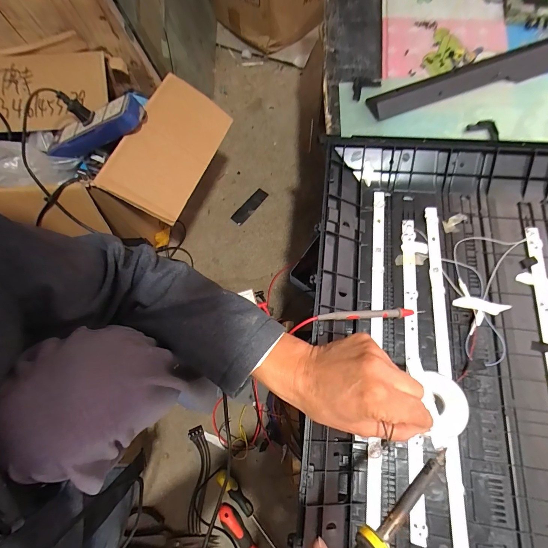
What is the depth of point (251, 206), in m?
0.77
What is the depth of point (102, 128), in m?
0.48
